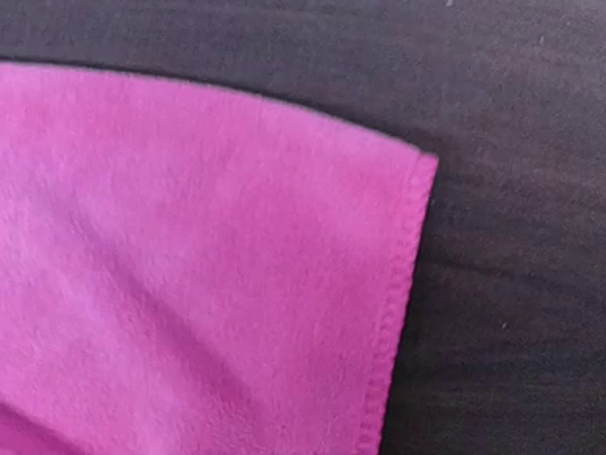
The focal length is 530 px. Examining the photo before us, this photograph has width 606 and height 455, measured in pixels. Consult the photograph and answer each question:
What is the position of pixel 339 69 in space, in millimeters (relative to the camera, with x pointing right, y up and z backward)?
(12, 51, -167)

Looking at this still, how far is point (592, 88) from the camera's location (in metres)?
0.169

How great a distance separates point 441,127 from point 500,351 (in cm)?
7.1

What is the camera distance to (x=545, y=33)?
0.173 m

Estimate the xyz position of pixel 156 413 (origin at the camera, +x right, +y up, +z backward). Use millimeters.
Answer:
(-40, -51, -136)

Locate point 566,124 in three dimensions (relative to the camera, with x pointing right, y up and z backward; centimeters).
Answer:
(9.0, 3.6, -16.5)

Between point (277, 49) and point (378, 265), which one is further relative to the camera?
point (277, 49)

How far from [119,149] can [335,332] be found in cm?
8.6

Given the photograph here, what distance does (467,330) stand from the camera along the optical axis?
0.148 metres

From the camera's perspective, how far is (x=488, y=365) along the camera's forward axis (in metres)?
0.146

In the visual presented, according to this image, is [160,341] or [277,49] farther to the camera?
[277,49]

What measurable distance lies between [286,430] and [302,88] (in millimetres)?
103

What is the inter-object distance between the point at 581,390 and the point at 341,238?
90 millimetres

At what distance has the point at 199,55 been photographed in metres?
0.168

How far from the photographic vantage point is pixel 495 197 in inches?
6.22

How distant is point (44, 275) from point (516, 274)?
14.3cm

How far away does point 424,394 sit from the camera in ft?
0.472

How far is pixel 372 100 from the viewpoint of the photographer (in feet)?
0.541

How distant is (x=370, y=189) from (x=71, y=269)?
0.302 feet

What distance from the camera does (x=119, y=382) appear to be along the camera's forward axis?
13.9cm
